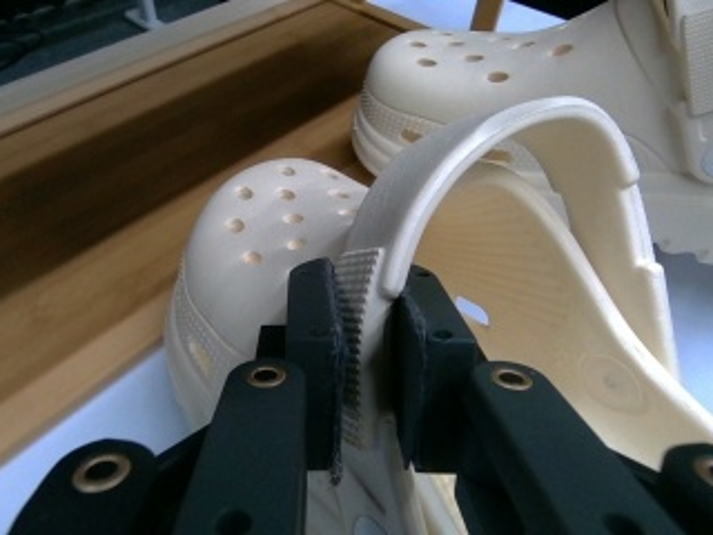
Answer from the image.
(1) How far is the spot at (x=279, y=386) located from the spot at (x=357, y=446), in centimeters? Tell me briefly.
Solution: ~2.9 cm
(2) How distant is the spot at (x=417, y=502) from the strap at (x=422, y=174), in centimeters? Tell me briefly.
Solution: approx 6.0 cm
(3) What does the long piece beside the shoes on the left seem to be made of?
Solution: Brown wood
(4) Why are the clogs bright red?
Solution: They aren't red; the clogs are cream or off-white.
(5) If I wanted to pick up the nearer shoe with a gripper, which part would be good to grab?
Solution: The raised heel strap
(6) Give the 3D distance separating the spot at (x=364, y=143) and the spot at (x=25, y=43). (Unit: centimeters) Tell me briefly.
Solution: About 220.4 cm apart.
